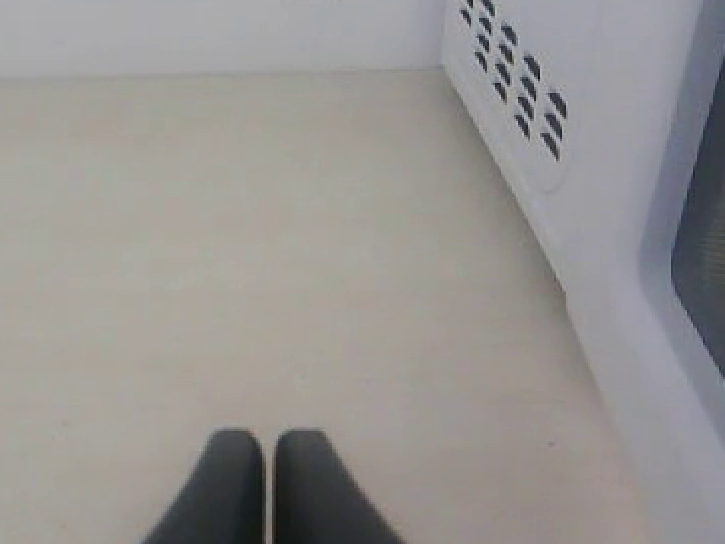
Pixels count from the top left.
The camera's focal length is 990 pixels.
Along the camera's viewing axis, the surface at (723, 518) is 29.4 centimeters out.
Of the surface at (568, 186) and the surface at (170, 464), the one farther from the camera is the surface at (568, 186).
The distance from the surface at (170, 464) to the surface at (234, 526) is 29.0 centimeters.
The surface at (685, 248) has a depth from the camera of 34.8 centimeters.
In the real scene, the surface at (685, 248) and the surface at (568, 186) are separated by 9.8 centimeters, point to point.
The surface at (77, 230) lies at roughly 50.3 centimeters from the camera.
